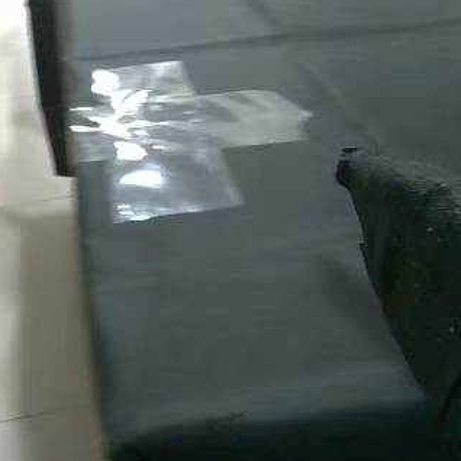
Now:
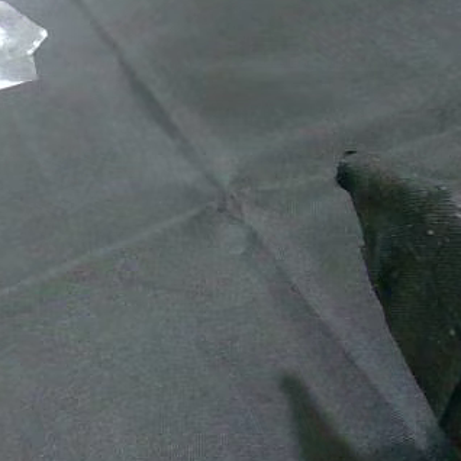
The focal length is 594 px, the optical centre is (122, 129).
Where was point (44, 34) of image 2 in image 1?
[307, 114]
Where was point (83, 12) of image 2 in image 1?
[335, 103]
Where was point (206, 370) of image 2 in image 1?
hidden
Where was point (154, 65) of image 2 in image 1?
[394, 140]
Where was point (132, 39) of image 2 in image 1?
[375, 123]
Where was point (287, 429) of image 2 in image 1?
out of view
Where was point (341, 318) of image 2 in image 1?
out of view
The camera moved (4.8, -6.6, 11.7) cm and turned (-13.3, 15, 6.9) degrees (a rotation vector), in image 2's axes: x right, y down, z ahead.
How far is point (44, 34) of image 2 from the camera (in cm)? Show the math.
In image 1: (307, 114)
Lens distortion: small
With the camera's turn undone = (307, 114) rotated by (13.3, -15, -6.9) degrees = (138, -37)
Shift in x = 138 - 44 = 94 px
Pixels from centre = 138 - 122 = 16 px
Depth = (focal length × move right - pixels from centre × move ahead) / shift = (594 × 4.8 - 16 × 11.7) / 94 = (2851.2 - 187.2) / 94 = 2664 / 94 = 28.3 cm
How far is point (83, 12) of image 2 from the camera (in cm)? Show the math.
In image 1: (335, 103)
Lens distortion: small
With the camera's turn undone = (335, 103) rotated by (13.3, -15, -6.9) degrees = (163, -50)
Shift in x = 163 - 83 = 80 px
Pixels from centre = 163 - 122 = 41 px
Depth = (focal length × move right - pixels from centre × move ahead) / shift = (594 × 4.8 - 41 × 11.7) / 80 = (2851.2 - 479.7) / 80 = 2371.5 / 80 = 29.6 cm
